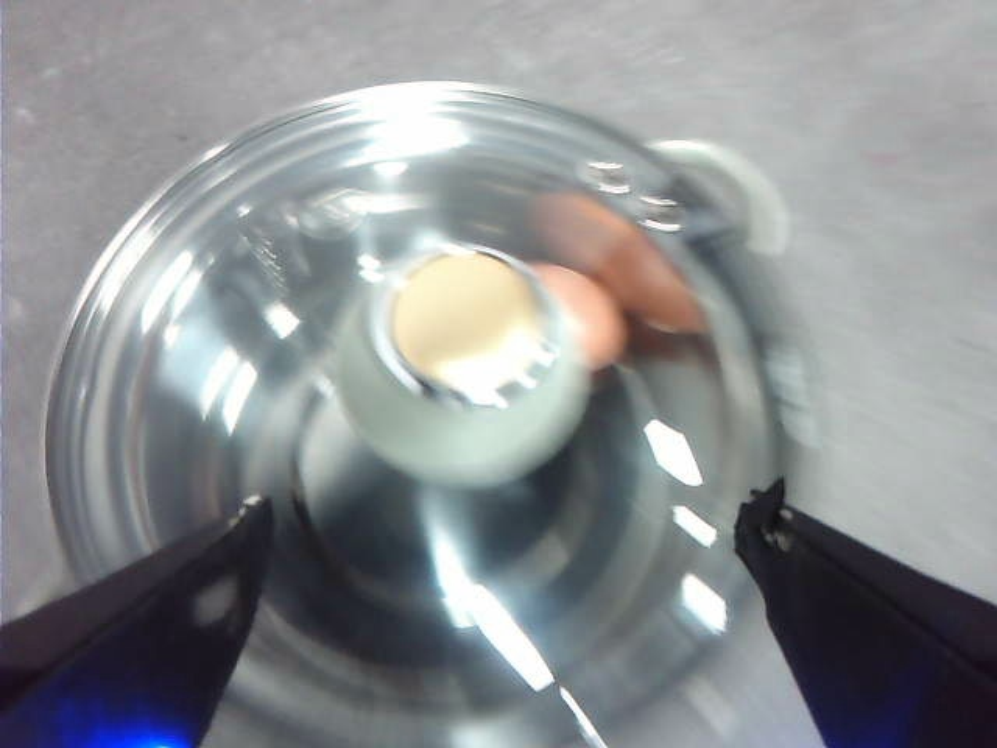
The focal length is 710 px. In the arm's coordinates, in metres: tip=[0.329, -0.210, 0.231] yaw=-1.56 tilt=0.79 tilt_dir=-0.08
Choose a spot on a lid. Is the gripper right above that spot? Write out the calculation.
Lid: at (527, 600)
Where the gripper would land: (474, 622)
Offset right in the image ≈ 0.023 m
Offset up in the image ≈ 0.010 m
Image right, in the arm's axes = (cos(yaw), sin(yaw)) = (cos(-1.56), sin(-1.56)) = (0.011, -1.000)
Image up, in the arm's axes = (-sin(yaw), cos(yaw)) = (1.000, 0.011)
Move = offset right · image right + offset up · image up = 0.023 · (0.011, -1.000) + 0.010 · (1.000, 0.011) = (0.010, -0.023) m
Goal = tip + move = (0.329, -0.210) + (0.010, -0.023) = (0.339, -0.233) m
Distance to move = √(0.010² + (-0.023)²) = 0.025 m
Lined up (within 0.02 m)? 0.025 ≥ 0.02, so no
